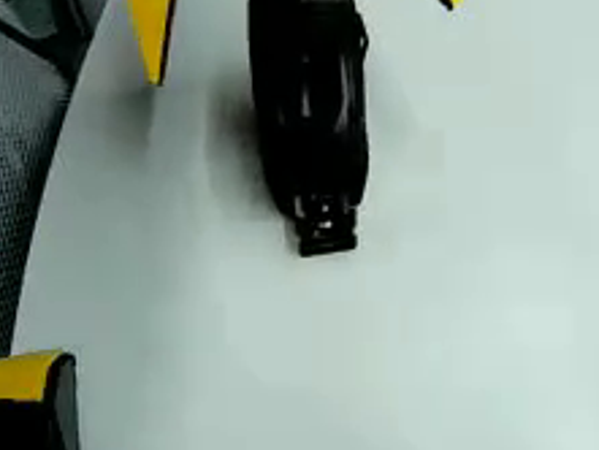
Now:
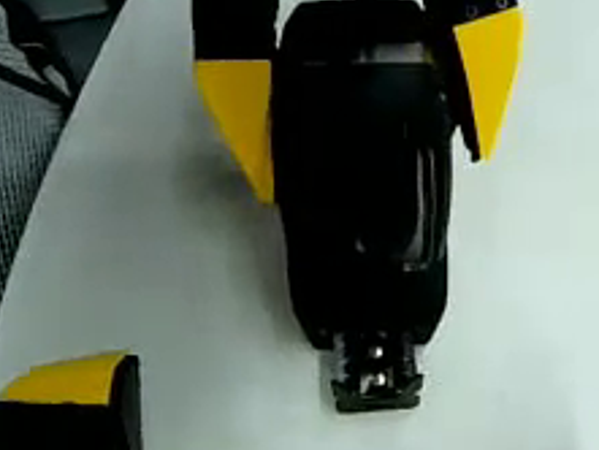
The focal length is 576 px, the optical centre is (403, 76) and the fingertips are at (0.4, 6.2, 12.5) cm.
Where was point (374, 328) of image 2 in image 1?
[320, 191]
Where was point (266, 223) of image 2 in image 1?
[250, 143]
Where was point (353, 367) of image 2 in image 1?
[308, 218]
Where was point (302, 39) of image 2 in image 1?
out of view
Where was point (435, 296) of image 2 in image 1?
[364, 162]
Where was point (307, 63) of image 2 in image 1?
[268, 4]
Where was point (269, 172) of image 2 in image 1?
[249, 80]
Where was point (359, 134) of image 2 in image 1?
[302, 40]
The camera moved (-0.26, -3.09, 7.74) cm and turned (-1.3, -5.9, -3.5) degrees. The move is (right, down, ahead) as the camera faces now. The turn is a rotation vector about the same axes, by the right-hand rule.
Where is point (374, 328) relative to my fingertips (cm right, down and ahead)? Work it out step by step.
Same point in image 1: (320, 191)
Lens distortion: too large to triangulate
Depth ≈ 15.1 cm
Right of the camera ≈ -0.8 cm
Down from the camera ≈ 7.1 cm
From the fingertips = (right, down, depth) - fingertips = (-0.8, 7.1, 15.1) - (0.4, 6.2, 12.5) = (-1.2, 0.9, 2.6) cm
If I closed now, would that point be between the fingertips? no
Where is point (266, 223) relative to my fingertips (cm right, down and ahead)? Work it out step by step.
Same point in image 1: (250, 143)
Lens distortion: small
Corrected for the turn = (250, 143) rotated by (1.3, 5.9, 3.5) degrees = (309, 121)
Parallax in y = 121 - 223 = -102 px
Pixels from centre = 121 - 76 = 45 px
Depth = (focal length * move down - pixels from centre * move ahead) / parallax = (576 * (-3.09) - 45 * 7.74) / (-102) = (-1779.84 - 348.3) / (-102) = -2128.14 / (-102) = 20.9 cm
Right of the camera ≈ -5.2 cm
Down from the camera ≈ 5.6 cm
From the fingertips = (right, down, depth) - fingertips = (-5.2, 5.6, 20.9) - (0.4, 6.2, 12.5) = (-5.6, -0.6, 8.4) cm
If I closed now, would that point be between the fingertips? no
